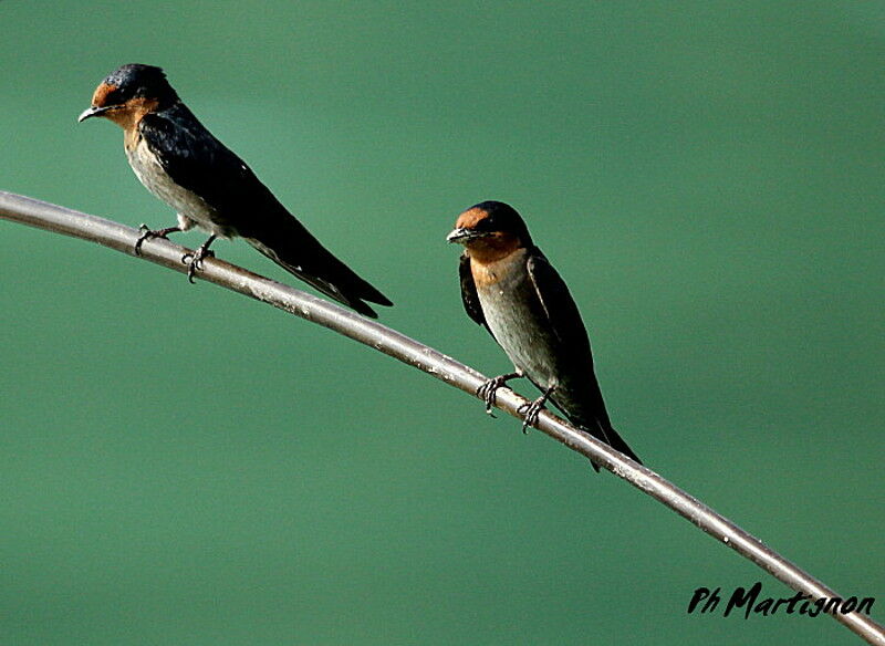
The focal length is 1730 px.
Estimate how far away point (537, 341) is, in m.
0.640
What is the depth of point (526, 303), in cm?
63.8
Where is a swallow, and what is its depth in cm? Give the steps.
Position in the image: (212, 186)
Endpoints: (100, 86), (374, 316)
Apparent span = sqrt((374 - 100)^2 + (316 - 86)^2) = 358 px
Actual span ≈ 12.0 cm
Distance from the camera = focal length * actual span / apparent span = 1730 * 12.0 / 358 = 58.0 cm
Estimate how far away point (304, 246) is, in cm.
55.1
